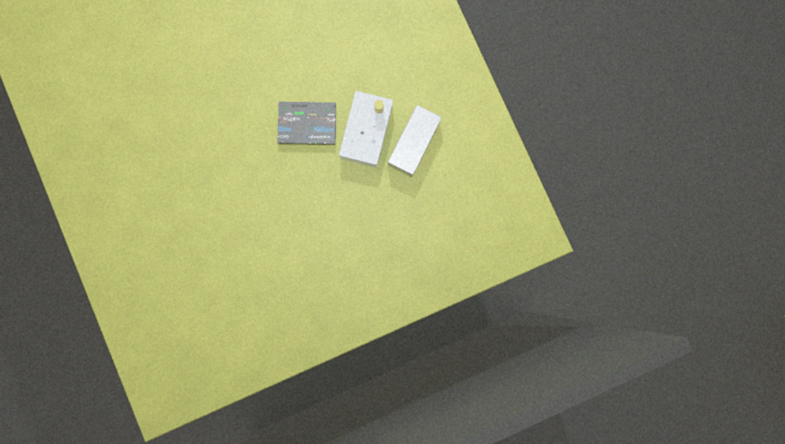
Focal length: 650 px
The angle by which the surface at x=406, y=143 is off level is 0°.
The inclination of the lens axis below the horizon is 84°.
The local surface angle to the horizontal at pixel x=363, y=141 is 0°.
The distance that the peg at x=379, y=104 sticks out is 0.032 m.
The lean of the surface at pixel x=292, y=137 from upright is 90°.
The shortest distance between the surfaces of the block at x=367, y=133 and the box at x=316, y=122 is 0.015 m.
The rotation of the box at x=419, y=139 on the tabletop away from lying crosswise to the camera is 64°.
